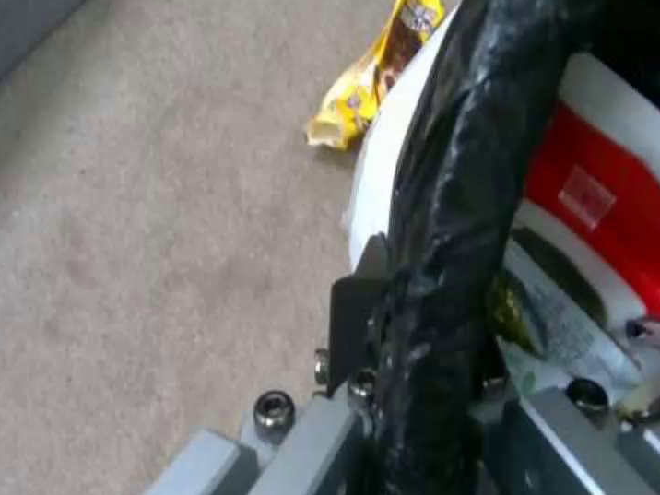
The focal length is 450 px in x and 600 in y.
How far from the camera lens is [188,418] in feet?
1.297

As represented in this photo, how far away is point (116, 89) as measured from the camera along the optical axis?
1.711 ft

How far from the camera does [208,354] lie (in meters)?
0.411

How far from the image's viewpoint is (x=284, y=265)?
42.8 cm

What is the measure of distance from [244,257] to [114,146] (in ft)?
0.618

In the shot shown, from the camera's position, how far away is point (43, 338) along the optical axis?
1.435 feet

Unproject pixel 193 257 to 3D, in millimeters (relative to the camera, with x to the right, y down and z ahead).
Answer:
(-134, 8, 443)

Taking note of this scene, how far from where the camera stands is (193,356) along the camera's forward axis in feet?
1.354

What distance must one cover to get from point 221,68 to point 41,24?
232mm

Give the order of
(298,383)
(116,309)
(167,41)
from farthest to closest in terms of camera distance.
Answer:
(167,41), (116,309), (298,383)

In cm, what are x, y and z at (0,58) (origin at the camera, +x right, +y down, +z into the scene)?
(-38.4, -16.5, 53.1)

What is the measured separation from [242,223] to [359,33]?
0.204 meters

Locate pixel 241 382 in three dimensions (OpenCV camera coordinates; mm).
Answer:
(-78, 90, 399)

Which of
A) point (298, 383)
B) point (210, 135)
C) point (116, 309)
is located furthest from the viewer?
point (210, 135)

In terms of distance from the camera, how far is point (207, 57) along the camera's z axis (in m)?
0.519

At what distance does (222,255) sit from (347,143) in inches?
5.72

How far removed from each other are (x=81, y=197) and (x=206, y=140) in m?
0.141

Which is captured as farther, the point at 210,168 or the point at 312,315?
the point at 210,168

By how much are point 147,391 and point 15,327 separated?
0.511 ft

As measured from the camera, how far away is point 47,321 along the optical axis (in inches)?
17.42

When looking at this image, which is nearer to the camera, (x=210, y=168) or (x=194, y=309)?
(x=194, y=309)

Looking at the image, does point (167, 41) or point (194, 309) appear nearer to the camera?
point (194, 309)

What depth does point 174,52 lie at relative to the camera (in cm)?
52.7
